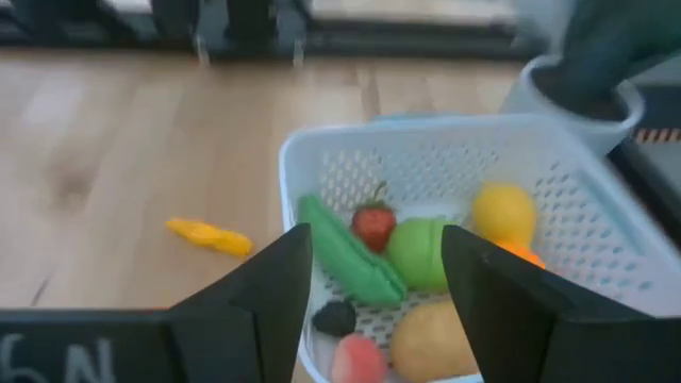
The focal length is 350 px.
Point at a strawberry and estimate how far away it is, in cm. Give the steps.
Position in the image: (375, 221)
Edge pixels: (365, 204), (392, 230)
Size in pixels = √((392 - 365)² + (230 - 204)²) = 37 px
True size ≈ 2.6 cm
Depth = focal length × true size / size in pixels = 350 × 2.6 / 37 = 24.6 cm
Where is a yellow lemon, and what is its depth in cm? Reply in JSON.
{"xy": [504, 211], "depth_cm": 24.6}
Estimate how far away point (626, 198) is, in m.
0.205
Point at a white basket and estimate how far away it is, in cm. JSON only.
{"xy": [601, 245], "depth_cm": 21.2}
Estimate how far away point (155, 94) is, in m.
0.356
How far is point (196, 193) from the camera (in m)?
0.283
